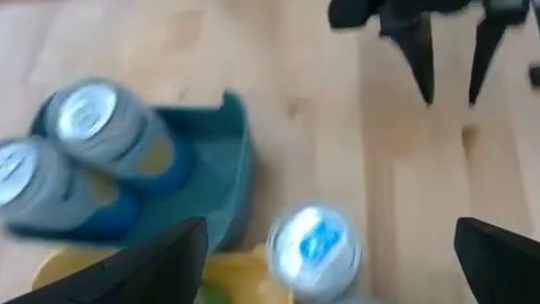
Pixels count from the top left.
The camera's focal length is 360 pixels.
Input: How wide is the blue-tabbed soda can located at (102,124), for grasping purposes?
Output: 6.5 cm
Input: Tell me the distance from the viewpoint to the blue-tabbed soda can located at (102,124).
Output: 27.1 cm
